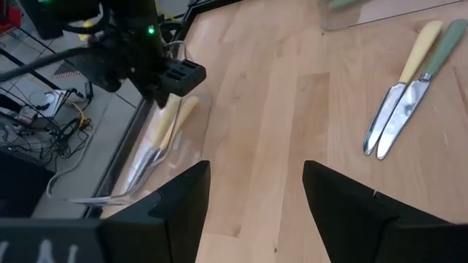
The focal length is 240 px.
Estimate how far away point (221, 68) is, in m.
0.477
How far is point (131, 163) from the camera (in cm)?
43.0
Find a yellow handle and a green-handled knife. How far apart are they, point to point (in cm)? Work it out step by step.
Yellow handle: pixel (192, 101), depth ≈ 45.1 cm
Green-handled knife: pixel (413, 95), depth ≈ 28.4 cm
Offset across the image ≈ 29.8 cm
Depth offset = 45.1 - 28.4 = 16.7 cm
Straight-line distance = sqrt(offset across the image^2 + depth offset^2) = sqrt(29.8^2 + 16.7^2) = 34.2 cm
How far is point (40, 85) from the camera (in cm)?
284.3
